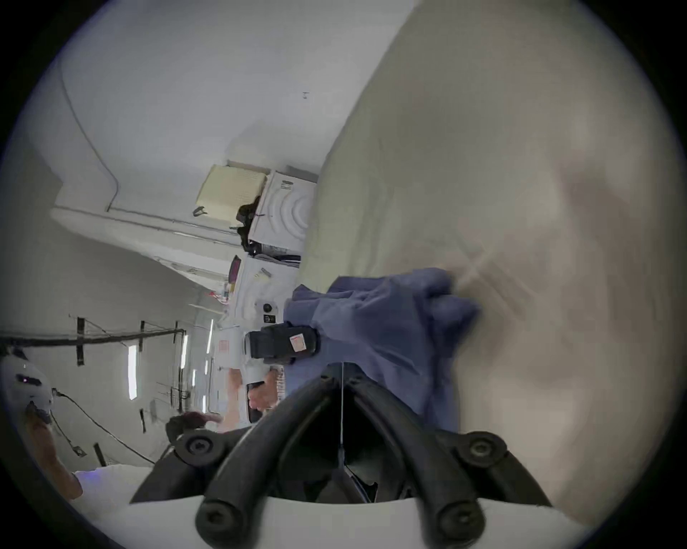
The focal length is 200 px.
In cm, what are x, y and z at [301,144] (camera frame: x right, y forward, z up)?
(-28.2, 116.9, 87.9)

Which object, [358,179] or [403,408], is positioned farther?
[358,179]

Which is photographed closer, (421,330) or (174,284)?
(421,330)

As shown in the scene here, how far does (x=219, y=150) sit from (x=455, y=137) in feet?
5.646

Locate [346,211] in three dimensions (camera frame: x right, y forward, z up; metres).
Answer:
(0.007, 0.443, 0.144)

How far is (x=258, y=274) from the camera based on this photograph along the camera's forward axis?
3.626ft

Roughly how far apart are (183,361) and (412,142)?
479.3 cm

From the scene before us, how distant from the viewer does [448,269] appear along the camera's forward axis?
0.144 m

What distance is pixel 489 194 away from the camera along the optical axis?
0.112 meters

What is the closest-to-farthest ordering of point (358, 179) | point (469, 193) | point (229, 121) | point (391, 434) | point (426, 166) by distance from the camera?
1. point (391, 434)
2. point (469, 193)
3. point (426, 166)
4. point (358, 179)
5. point (229, 121)

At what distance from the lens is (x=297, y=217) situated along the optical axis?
49.74 inches

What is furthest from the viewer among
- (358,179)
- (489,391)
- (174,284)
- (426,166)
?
(174,284)

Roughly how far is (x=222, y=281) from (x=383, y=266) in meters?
3.168

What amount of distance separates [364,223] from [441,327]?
23.9 cm

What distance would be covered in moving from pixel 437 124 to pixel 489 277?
18.0 cm

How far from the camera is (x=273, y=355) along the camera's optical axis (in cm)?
23.5

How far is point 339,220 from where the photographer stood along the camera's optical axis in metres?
0.482

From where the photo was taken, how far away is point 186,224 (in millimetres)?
1757

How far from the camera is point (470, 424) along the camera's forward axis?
86 millimetres

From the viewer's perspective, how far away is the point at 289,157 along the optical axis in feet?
4.262

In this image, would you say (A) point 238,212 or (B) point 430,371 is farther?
(A) point 238,212

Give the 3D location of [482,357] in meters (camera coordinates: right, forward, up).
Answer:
(0.085, 0.099, -0.050)

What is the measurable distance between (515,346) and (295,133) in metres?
1.430
